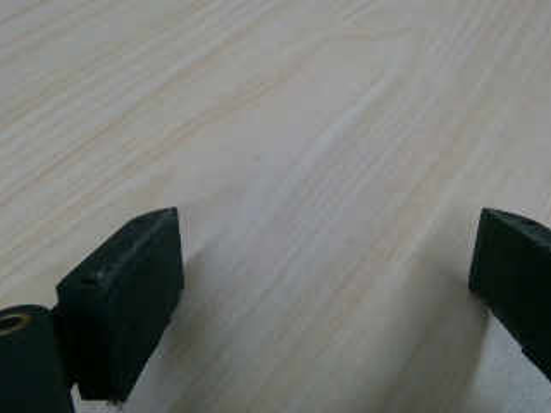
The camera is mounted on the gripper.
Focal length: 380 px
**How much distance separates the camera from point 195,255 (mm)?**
I'd say 108 mm.

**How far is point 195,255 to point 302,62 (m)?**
Approximately 0.085 m.

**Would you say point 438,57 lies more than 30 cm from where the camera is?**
No.

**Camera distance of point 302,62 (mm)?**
About 144 mm.

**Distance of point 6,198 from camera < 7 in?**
Yes.

